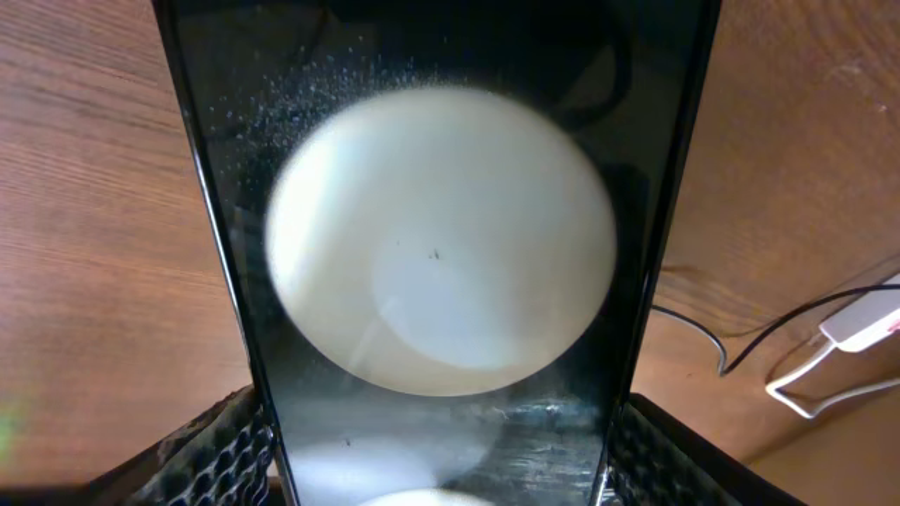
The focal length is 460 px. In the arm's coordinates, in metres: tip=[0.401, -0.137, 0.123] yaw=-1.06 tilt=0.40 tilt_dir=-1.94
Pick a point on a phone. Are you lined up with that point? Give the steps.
Phone: pixel (276, 62)
Spot straight below the gripper: (446, 414)
Offset right in the image ≈ -0.017 m
Offset up in the image ≈ 0.067 m
Image right, in the arm's axes = (cos(yaw), sin(yaw)) = (cos(-1.06), sin(-1.06)) = (0.489, -0.872)
Image up, in the arm's axes = (-sin(yaw), cos(yaw)) = (0.872, 0.489)
Move = offset right × image right + offset up × image up = -0.017 × (0.489, -0.872) + 0.067 × (0.872, 0.489) = (0.050, 0.048) m
Target = tip + move = (0.401, -0.137) + (0.050, 0.048) = (0.451, -0.089) m
Length of the move = √(0.050² + 0.048²) = 0.069 m
Lined up (within 0.02 m)? 0.069 ≥ 0.02, so no
